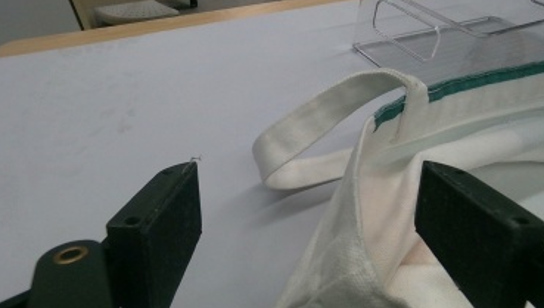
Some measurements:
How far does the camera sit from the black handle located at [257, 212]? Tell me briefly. I can't spot any black handle.
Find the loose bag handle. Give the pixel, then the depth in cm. [316, 126], 18.5 cm
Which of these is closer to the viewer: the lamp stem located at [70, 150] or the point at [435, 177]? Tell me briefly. This image doesn't seem to have a lamp stem in it.
